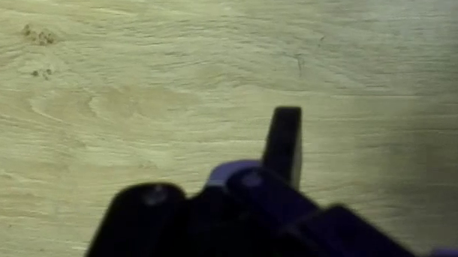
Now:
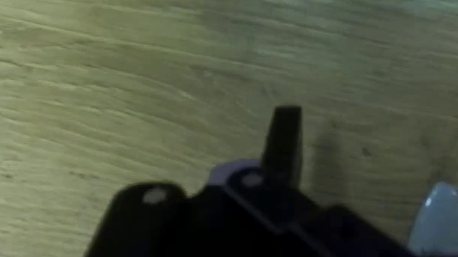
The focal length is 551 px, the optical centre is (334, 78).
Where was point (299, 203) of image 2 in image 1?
on the gripper
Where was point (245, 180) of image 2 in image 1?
on the gripper
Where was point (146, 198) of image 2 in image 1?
on the gripper
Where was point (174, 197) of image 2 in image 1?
on the gripper
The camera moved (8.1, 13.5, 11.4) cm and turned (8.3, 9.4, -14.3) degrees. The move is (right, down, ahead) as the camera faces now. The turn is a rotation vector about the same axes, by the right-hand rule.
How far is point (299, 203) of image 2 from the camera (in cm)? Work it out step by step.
Same point in image 1: it moves with the camera, so can't triangulate
Estimated depth: about 10.7 cm
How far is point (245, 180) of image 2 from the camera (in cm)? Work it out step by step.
Same point in image 1: it moves with the camera, so can't triangulate
Estimated depth: about 11.4 cm
